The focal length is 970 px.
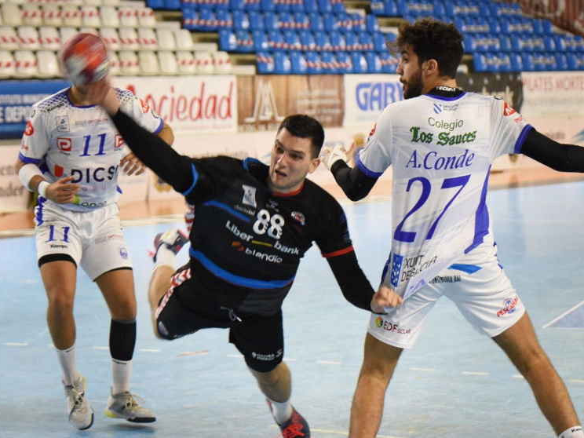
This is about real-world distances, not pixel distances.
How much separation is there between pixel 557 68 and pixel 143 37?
47.4ft

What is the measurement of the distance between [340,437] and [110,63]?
255 cm

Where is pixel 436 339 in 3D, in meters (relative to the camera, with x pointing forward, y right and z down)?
(7.44, 1.12, 0.93)

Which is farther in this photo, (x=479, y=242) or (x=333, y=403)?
(x=333, y=403)

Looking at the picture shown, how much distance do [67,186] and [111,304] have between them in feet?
2.73

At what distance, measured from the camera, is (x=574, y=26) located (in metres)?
32.1

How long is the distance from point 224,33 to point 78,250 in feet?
55.8

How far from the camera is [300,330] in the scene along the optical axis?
788 centimetres

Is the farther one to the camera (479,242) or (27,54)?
(27,54)

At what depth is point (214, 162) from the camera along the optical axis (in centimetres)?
437

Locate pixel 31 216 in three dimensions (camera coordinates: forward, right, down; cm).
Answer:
(1635, -438, -5)

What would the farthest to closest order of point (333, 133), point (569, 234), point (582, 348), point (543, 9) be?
point (543, 9) → point (333, 133) → point (569, 234) → point (582, 348)

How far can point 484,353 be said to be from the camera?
694cm

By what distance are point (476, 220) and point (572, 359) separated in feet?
8.91

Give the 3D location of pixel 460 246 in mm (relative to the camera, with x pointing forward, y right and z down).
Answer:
(4312, 754, 125)

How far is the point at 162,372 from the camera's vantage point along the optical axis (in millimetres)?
6705

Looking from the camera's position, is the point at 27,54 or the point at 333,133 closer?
the point at 27,54

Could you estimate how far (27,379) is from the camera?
657cm

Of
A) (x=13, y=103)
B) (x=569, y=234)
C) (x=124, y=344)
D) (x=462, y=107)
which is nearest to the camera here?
(x=462, y=107)

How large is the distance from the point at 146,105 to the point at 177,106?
1301cm

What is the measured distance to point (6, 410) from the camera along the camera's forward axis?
581 centimetres

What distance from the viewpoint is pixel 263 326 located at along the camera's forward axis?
478cm

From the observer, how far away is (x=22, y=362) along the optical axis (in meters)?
7.06
